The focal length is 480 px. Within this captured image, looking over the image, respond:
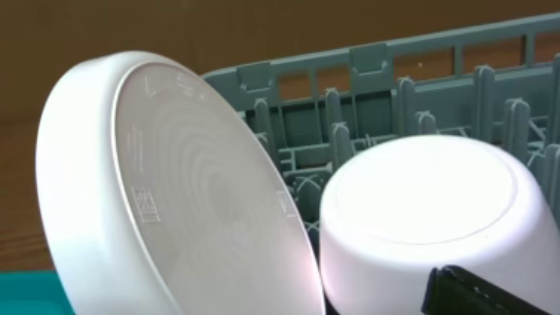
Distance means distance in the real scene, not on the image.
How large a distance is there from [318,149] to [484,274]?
24.3 centimetres

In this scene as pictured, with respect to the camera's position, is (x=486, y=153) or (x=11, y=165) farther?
(x=11, y=165)

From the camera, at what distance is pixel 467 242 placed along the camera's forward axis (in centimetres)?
21.5

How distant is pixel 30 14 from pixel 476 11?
1.787 feet

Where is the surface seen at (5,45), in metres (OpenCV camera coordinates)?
(-0.375, -0.152, 0.599)

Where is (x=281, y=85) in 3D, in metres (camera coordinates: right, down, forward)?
(0.000, -0.064, 0.429)

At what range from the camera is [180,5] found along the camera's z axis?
0.57 m

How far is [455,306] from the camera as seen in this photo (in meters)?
0.10

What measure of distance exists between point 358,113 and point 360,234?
0.710ft

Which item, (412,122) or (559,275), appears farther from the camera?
(412,122)

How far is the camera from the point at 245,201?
0.771 ft

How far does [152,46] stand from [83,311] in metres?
0.51

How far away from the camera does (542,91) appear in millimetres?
416

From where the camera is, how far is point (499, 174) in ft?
0.80

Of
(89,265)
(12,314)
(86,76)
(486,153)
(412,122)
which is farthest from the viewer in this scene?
(412,122)

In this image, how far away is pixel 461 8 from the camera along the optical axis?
22.51 inches

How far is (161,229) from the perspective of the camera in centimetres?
16.3

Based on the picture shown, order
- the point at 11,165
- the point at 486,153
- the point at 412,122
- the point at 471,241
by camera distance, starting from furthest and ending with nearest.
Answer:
the point at 11,165 > the point at 412,122 > the point at 486,153 > the point at 471,241

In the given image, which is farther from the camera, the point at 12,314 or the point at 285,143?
the point at 285,143

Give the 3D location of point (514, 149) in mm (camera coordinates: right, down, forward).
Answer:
(144, -6, 328)

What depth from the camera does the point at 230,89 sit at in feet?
1.37

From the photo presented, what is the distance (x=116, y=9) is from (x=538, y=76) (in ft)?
1.48

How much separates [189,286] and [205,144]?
81 millimetres
